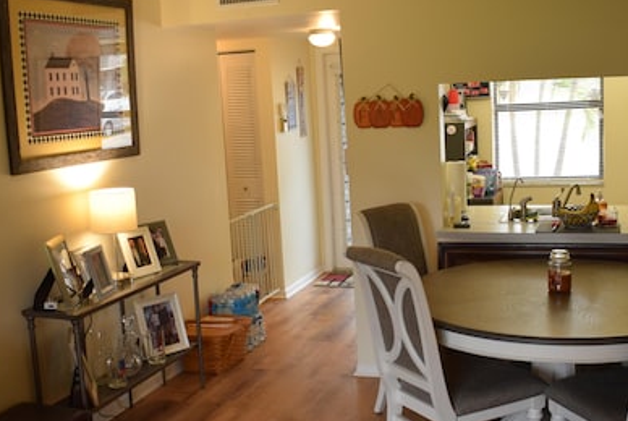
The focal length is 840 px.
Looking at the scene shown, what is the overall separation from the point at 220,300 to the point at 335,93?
103 inches

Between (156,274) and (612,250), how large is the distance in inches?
91.0

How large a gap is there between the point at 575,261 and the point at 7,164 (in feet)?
8.85

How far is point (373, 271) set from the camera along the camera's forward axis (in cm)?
318

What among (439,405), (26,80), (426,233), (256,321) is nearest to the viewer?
(439,405)

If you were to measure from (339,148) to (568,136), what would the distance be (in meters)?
2.36

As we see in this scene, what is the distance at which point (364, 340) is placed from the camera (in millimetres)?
4650

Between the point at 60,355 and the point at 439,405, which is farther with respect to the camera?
the point at 60,355

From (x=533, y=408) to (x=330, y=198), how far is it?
4.32 m

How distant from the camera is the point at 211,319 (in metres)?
5.03

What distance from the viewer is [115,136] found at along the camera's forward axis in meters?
4.36

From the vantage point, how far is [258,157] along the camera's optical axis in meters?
6.56

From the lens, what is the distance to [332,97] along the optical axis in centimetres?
720

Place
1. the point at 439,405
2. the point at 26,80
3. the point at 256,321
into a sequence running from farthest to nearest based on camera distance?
1. the point at 256,321
2. the point at 26,80
3. the point at 439,405

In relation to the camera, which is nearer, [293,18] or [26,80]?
[26,80]

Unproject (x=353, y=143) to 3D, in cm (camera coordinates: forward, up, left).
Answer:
(459, 37, -22)

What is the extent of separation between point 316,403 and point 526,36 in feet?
7.04

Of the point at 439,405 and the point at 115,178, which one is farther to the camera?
the point at 115,178

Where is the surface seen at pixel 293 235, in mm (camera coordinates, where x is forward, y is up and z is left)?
(6822, -205, 164)

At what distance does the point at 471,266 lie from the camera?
406 cm

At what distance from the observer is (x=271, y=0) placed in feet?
14.9

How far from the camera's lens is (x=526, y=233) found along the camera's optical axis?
4.30 meters

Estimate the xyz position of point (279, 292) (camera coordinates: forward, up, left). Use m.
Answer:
(6.61, -0.64, 0.27)
